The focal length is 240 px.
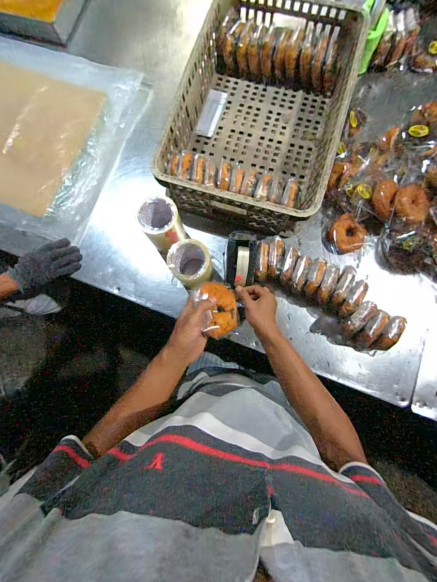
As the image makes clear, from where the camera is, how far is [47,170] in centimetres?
77.8

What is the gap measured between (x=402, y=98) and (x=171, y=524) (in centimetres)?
120.0

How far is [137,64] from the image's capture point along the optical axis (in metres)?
0.806

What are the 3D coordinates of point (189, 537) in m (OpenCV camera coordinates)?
(-0.021, 0.181, 0.174)

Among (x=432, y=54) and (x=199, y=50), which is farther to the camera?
(x=432, y=54)

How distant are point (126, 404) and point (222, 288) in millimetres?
256

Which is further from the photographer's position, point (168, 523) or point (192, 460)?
point (192, 460)

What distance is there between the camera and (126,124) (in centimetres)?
73.9

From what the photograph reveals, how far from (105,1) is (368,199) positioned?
3.699ft

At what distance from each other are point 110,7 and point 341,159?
38.22 inches

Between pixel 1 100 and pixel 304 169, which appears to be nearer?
pixel 304 169

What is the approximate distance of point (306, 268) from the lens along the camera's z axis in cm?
57.4

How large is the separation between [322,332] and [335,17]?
0.854 m

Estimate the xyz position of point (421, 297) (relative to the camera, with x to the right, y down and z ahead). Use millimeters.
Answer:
(551, 16, 645)

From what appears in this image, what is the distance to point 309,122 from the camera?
72.4cm

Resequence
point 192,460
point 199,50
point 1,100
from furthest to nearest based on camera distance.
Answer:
point 1,100, point 199,50, point 192,460

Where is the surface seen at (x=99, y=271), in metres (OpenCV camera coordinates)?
(-0.345, -0.056, 0.686)

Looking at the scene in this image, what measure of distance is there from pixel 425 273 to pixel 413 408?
34.5cm

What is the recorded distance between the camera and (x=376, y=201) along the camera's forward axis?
59.5 cm

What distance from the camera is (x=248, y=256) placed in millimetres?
546

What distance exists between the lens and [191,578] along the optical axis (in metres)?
0.156

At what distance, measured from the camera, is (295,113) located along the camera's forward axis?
729 millimetres

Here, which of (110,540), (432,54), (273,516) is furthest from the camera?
(432,54)
